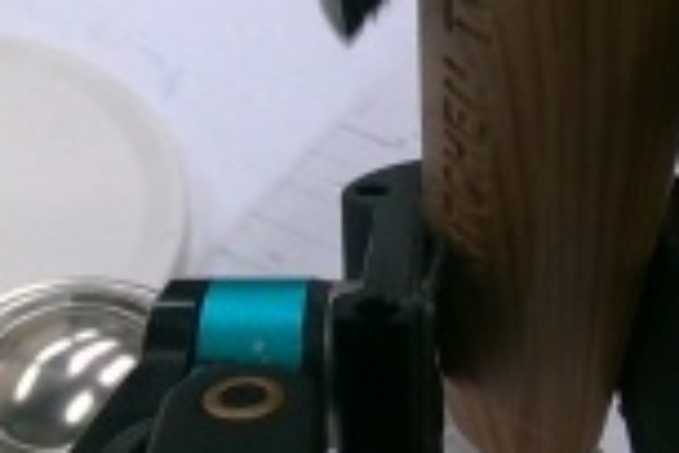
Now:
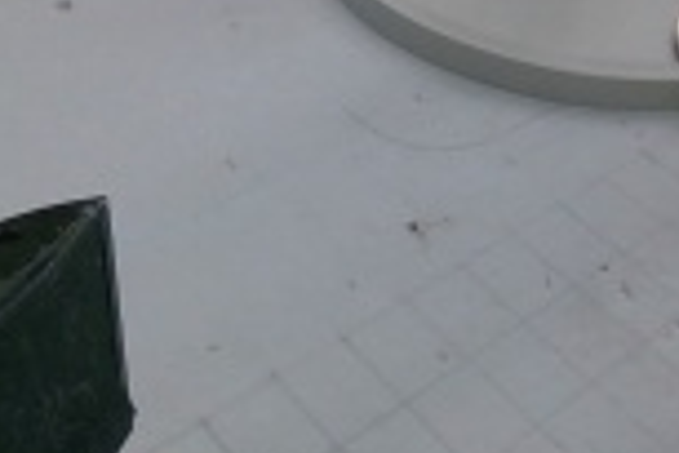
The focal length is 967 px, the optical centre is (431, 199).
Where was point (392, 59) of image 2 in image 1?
out of view
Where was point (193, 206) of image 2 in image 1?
out of view
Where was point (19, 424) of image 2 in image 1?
on the gripper
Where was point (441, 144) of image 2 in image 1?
out of view
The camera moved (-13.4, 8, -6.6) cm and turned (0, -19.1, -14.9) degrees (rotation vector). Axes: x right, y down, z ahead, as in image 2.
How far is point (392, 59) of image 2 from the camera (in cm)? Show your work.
Same point in image 1: out of view, so can't triangulate
Depth by eye ≈ 32.2 cm
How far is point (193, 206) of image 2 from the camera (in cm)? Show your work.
Same point in image 1: out of view, so can't triangulate
Depth by eye ≈ 26.3 cm
